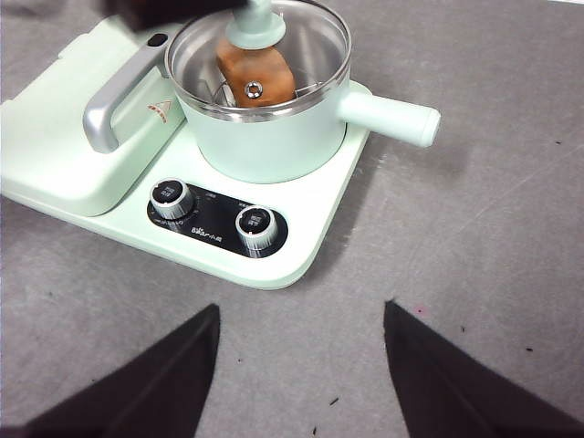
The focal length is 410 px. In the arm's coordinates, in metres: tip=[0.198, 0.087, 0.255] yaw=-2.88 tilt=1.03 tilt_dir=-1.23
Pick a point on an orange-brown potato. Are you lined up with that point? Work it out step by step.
Orange-brown potato: pixel (256, 74)
Going straight down, the gripper lands: below the picture
Error right in the picture ≈ -0.048 m
Error up in the picture ≈ 0.258 m
Picture right, in the arm's axes = (cos(yaw), sin(yaw)) = (cos(-2.88), sin(-2.88)) = (-0.966, -0.259)
Picture up, in the arm's axes = (-sin(yaw), cos(yaw)) = (0.259, -0.966)
Move = error right × picture right + error up × picture up = -0.048 × (-0.966, -0.259) + 0.258 × (0.259, -0.966) = (0.113, -0.237) m
Goal = tip + move = (0.198, 0.087) + (0.113, -0.237) = (0.311, -0.150) m
Distance to move = √(0.113² + (-0.237)²) = 0.263 m
Lined up (within 0.02 m)? 0.263 ≥ 0.02, so no
